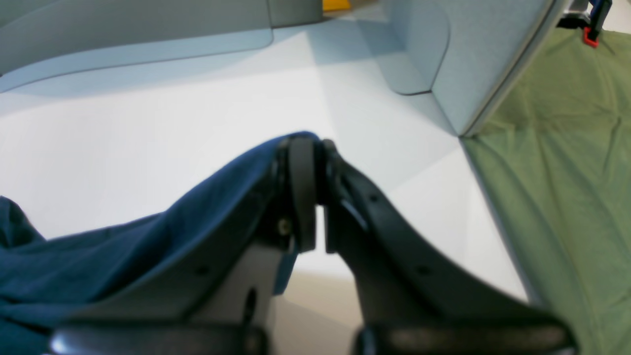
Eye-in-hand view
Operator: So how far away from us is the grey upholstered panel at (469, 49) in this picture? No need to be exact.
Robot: about 12 inches
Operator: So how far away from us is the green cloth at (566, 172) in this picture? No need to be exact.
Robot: about 13 inches
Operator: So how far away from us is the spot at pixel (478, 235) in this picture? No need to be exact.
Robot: about 12 inches
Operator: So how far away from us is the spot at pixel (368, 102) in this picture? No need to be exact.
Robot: about 17 inches
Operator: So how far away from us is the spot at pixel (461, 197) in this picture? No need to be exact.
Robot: about 13 inches
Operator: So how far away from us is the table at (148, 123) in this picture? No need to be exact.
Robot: about 16 inches
